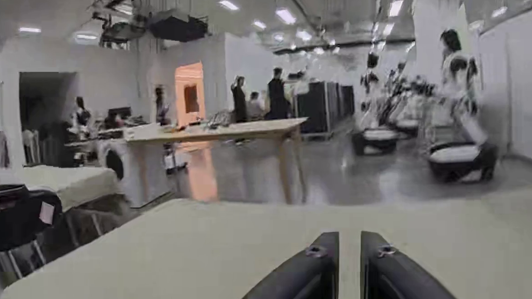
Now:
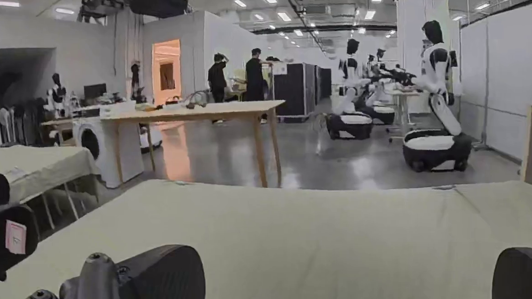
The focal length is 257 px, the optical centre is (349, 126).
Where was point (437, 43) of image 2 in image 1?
[456, 51]
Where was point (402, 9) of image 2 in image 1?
[419, 21]
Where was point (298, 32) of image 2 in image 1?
[318, 51]
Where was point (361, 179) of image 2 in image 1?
[388, 194]
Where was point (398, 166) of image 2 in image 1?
[424, 180]
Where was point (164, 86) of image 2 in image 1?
[189, 108]
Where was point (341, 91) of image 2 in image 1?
[364, 107]
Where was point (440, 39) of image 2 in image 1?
[458, 47]
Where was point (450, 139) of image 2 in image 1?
[475, 148]
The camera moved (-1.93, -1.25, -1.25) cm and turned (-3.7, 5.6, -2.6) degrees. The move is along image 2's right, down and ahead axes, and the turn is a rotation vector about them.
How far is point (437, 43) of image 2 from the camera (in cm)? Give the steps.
Same point in image 1: (456, 51)
Lens distortion: too large to triangulate
Depth ≈ 242.6 cm
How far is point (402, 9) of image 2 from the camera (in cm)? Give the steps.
Same point in image 1: (419, 21)
Lens distortion: too large to triangulate
Depth ≈ 553.2 cm
